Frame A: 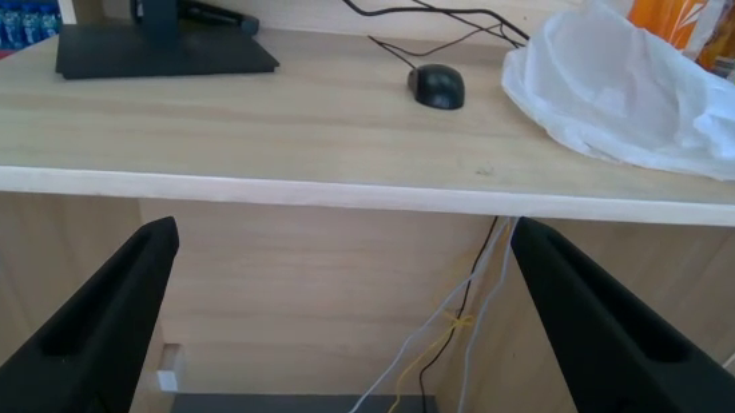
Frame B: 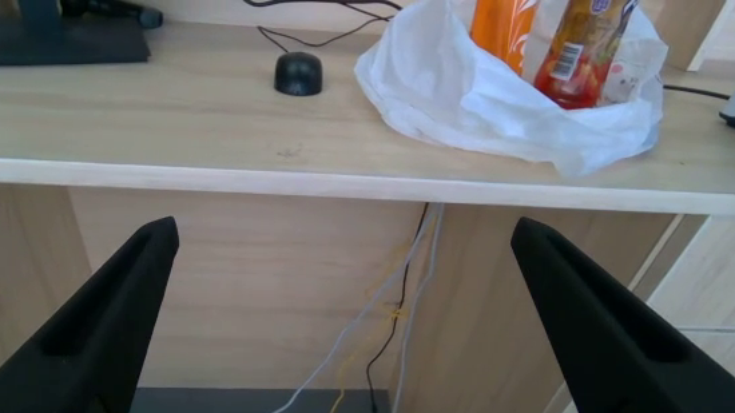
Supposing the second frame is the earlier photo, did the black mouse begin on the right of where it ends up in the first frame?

no

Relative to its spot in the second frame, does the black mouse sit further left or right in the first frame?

right

